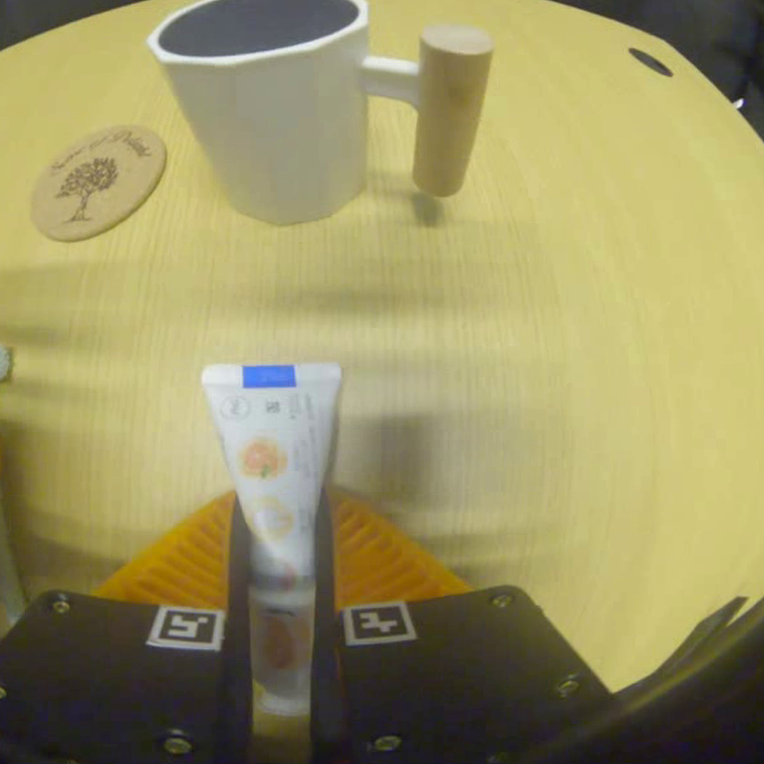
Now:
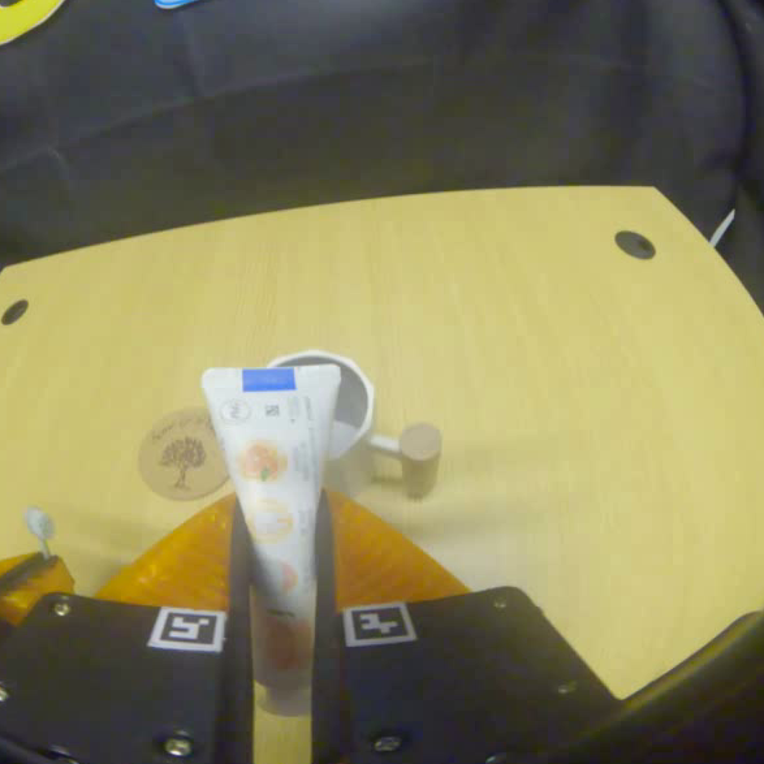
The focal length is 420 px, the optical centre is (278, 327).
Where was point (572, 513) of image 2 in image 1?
[629, 285]
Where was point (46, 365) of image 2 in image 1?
out of view
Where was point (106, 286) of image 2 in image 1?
[36, 64]
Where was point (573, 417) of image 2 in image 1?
[608, 173]
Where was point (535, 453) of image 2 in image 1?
[571, 198]
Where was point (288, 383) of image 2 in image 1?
moved
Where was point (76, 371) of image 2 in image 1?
out of view
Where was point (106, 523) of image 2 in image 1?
out of view
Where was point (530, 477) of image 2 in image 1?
[570, 224]
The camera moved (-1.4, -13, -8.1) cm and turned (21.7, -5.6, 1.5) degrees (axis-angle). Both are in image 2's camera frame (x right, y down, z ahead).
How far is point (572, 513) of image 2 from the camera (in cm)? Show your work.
Same point in image 1: (629, 285)
Lens distortion: too large to triangulate
Depth by eye ≈ 22.9 cm
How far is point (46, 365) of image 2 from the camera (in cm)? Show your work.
Same point in image 1: out of view, so can't triangulate
Depth by eye ≈ 46.7 cm
